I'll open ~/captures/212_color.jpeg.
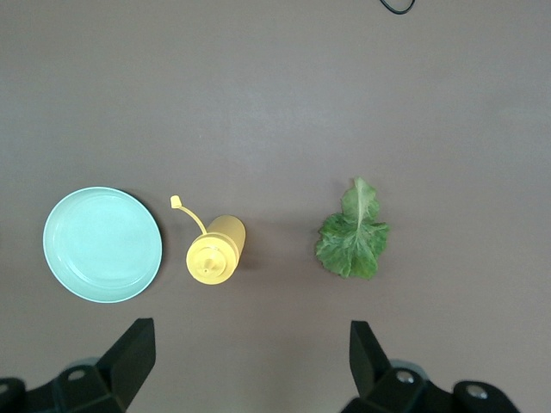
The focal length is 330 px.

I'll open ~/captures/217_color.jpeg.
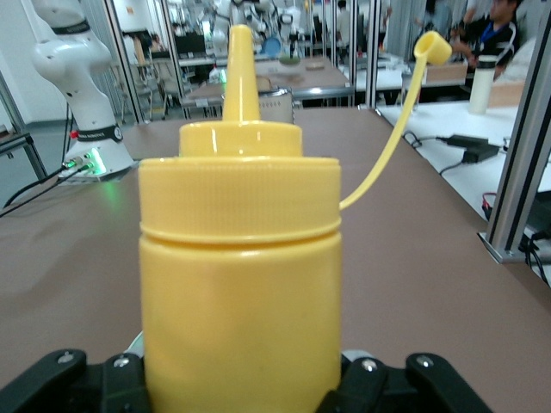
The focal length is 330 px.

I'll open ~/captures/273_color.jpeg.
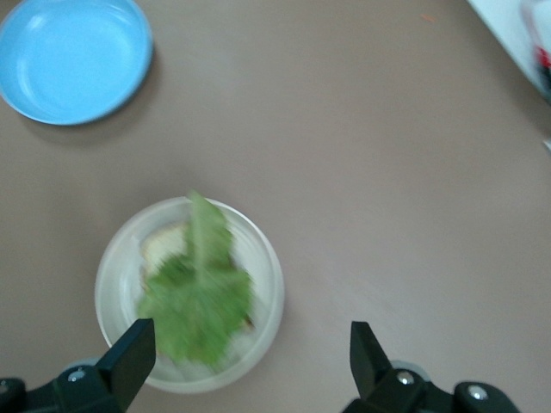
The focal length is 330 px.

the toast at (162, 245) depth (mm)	373
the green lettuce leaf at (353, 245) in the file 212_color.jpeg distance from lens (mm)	556
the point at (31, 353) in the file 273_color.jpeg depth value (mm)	370
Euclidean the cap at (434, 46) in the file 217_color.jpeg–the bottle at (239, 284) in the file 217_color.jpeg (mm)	119
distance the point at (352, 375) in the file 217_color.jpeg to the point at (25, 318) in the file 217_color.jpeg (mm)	609
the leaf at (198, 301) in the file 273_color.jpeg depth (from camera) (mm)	335
